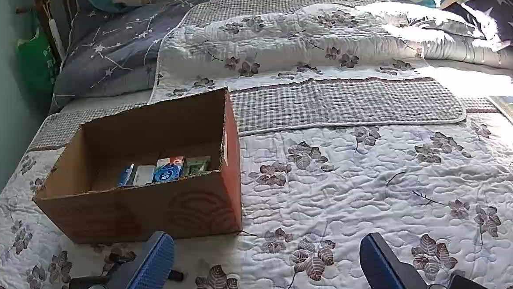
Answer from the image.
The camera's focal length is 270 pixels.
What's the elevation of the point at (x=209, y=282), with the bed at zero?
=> Measured up from the bed, the point at (x=209, y=282) is at 0 mm.
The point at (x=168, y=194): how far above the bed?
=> Relative to the bed, the height of the point at (x=168, y=194) is 103 mm.
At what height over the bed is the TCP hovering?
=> The tool tip's height over the bed is 218 mm.
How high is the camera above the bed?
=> The camera is 334 mm above the bed.
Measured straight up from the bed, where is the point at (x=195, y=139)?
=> Measured up from the bed, the point at (x=195, y=139) is at 19 mm.
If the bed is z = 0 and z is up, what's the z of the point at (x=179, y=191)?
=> The point at (x=179, y=191) is 105 mm above the bed.
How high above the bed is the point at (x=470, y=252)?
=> The point at (x=470, y=252) is 0 mm above the bed.
